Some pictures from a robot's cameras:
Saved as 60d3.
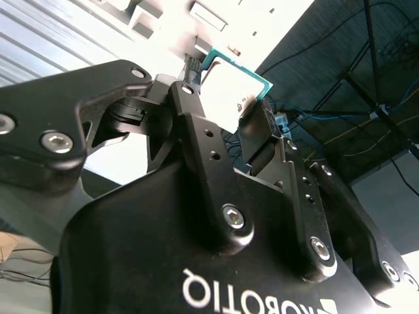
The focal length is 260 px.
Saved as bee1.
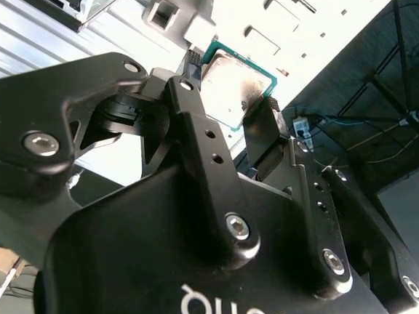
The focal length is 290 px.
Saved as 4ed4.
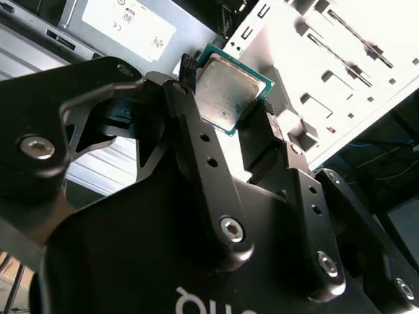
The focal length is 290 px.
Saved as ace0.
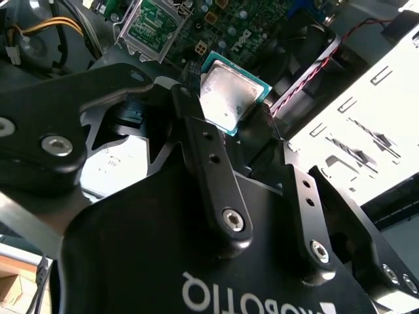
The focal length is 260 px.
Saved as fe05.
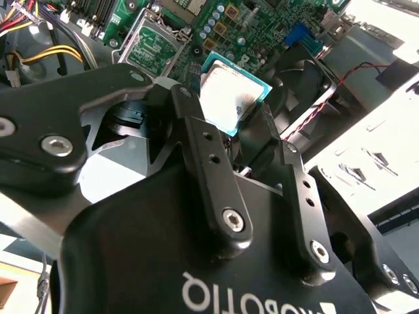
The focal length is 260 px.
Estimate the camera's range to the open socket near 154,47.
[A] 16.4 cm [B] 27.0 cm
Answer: B
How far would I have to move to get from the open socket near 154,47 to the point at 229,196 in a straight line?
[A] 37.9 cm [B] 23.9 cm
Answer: B
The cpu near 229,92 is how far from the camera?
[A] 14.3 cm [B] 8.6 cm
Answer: A
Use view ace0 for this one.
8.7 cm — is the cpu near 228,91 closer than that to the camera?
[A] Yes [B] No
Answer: B
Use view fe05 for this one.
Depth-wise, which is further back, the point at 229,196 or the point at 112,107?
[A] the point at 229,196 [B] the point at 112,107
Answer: B
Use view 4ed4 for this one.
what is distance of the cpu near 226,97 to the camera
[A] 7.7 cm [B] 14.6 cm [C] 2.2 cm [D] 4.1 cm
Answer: B
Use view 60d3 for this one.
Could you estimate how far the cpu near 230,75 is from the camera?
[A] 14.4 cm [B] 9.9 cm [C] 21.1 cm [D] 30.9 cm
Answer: A
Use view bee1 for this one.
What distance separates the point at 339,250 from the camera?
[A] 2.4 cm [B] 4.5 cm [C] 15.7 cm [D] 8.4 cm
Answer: D
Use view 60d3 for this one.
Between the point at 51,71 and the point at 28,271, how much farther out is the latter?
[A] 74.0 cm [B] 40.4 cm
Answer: A
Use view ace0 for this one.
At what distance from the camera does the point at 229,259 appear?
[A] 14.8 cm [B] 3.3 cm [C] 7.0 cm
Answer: C
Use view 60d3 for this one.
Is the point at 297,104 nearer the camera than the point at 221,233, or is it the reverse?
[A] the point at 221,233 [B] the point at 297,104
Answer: A
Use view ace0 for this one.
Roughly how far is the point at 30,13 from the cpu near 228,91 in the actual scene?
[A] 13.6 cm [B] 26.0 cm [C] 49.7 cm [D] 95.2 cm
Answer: B
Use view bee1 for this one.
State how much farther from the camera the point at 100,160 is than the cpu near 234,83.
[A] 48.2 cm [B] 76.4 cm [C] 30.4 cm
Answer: A
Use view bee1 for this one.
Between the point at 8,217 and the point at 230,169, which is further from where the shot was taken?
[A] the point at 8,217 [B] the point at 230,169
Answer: B
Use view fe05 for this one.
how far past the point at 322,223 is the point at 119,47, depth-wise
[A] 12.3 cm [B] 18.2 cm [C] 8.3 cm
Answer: B
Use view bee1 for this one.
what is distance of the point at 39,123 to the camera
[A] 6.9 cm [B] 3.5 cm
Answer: A
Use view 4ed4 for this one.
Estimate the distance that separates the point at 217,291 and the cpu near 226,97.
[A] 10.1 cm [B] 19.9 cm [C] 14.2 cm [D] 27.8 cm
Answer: A
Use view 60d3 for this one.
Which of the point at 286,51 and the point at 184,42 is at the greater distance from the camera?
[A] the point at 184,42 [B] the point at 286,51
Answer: B
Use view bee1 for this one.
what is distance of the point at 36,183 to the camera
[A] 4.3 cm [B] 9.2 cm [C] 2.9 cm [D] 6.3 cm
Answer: D
